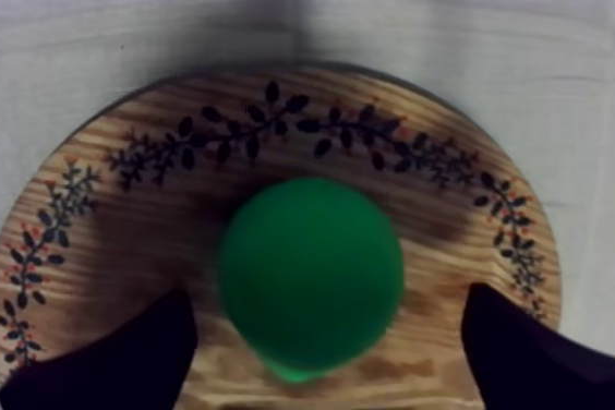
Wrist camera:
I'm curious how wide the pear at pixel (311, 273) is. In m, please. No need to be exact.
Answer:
about 0.06m
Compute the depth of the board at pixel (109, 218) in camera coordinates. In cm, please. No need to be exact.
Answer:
about 14cm
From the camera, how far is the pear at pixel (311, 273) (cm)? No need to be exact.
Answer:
about 12cm
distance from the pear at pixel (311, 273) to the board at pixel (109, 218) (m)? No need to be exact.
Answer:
about 0.08m
